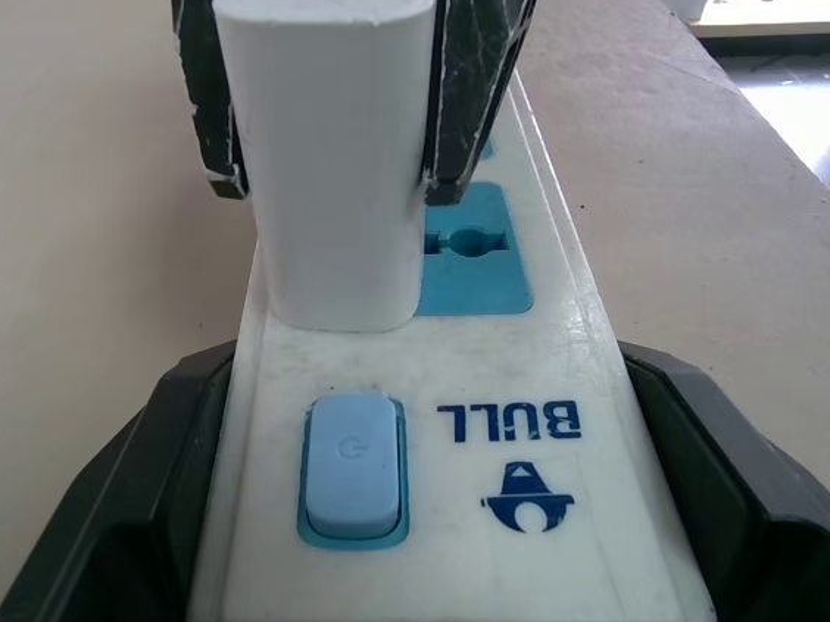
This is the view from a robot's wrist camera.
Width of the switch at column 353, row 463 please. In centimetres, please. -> 1.2 centimetres.
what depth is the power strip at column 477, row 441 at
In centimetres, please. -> 7.8 centimetres.
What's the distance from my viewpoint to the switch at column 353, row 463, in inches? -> 2.9 inches.
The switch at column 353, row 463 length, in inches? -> 0.7 inches.
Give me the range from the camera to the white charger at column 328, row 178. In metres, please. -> 0.068 metres.
